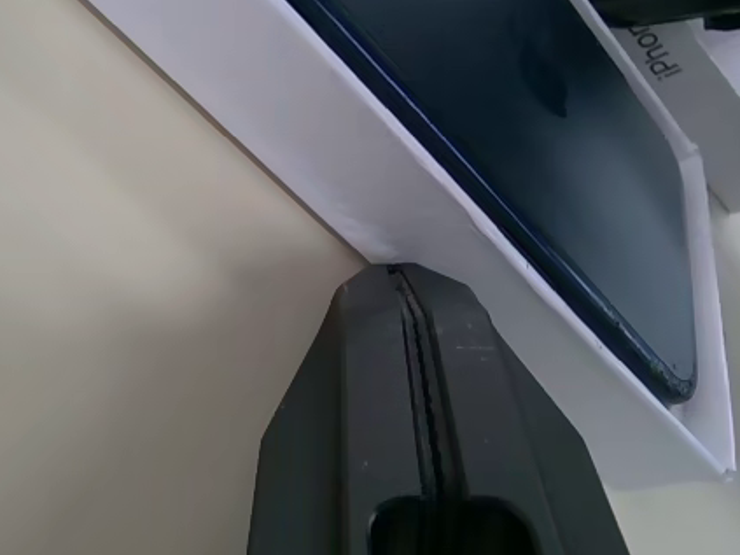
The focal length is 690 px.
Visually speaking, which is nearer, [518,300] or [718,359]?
[518,300]

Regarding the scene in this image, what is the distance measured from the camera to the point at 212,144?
0.307 feet

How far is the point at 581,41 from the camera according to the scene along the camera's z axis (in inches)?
5.68

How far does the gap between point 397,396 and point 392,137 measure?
0.03 m

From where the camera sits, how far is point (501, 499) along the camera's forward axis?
58mm

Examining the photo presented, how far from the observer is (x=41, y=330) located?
2.84 inches

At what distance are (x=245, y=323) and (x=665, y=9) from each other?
138mm

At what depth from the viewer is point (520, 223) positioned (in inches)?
3.63

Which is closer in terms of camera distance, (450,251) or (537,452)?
(537,452)

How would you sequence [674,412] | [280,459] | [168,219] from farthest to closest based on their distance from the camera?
[674,412] → [168,219] → [280,459]

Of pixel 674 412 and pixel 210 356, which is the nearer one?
pixel 210 356

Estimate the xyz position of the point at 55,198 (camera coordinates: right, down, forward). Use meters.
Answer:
(-0.036, -0.009, 0.077)

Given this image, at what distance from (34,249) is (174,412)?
0.079 feet

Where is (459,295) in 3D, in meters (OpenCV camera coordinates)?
(0.010, 0.002, 0.082)

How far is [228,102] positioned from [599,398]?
0.224 ft

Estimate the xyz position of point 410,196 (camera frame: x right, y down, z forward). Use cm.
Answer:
(0.5, -1.0, 8.7)

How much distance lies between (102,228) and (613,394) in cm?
7.5

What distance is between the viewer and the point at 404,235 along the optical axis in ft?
0.30

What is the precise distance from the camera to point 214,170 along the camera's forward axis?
9.4 centimetres

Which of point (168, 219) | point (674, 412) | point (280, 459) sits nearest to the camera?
point (280, 459)

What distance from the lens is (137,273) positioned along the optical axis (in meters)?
0.08

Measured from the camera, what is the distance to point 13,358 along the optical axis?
7.0cm
